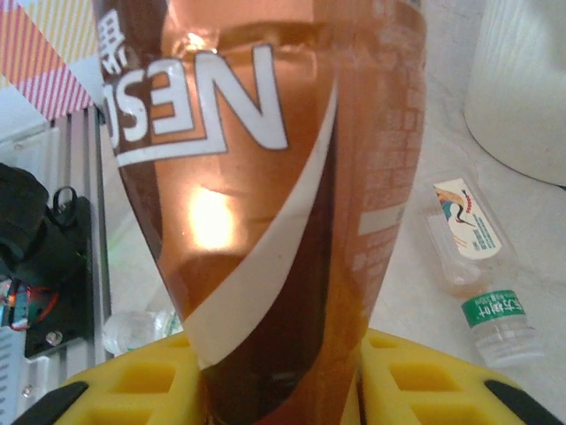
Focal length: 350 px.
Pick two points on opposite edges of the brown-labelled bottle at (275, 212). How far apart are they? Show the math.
True size: about 5.0 cm
Edge pixels: (134, 212), (403, 212)
Apparent size = 403 - 134 = 269 px
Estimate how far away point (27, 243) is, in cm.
31.2
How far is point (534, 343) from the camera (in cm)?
23.9
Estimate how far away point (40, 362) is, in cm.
35.1
